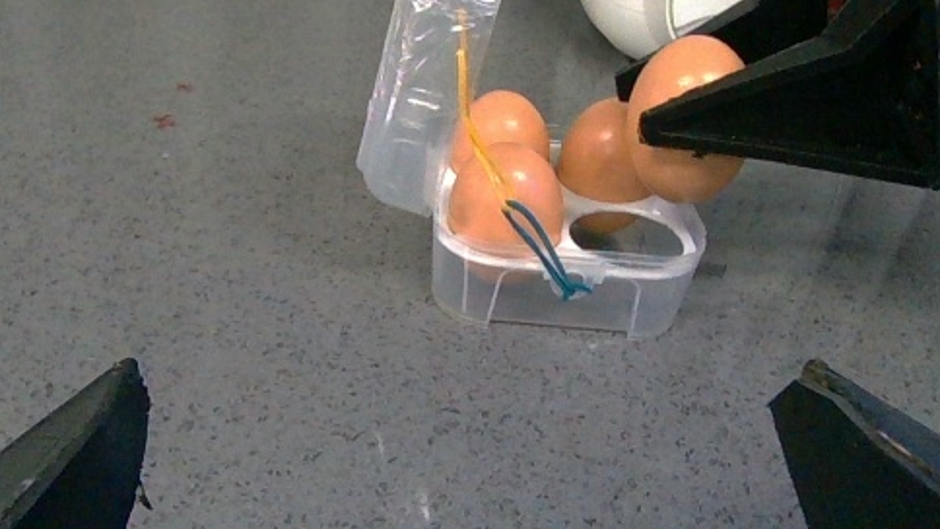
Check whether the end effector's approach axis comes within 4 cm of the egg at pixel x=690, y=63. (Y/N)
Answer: N
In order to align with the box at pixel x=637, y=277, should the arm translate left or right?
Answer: right
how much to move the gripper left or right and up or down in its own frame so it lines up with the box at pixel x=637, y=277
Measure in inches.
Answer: right by 3.0 in; down by 3.1 in
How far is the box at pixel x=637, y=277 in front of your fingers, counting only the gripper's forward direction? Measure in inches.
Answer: roughly 5.6 in
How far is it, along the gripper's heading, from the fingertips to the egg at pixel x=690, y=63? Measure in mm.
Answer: roughly 160 mm
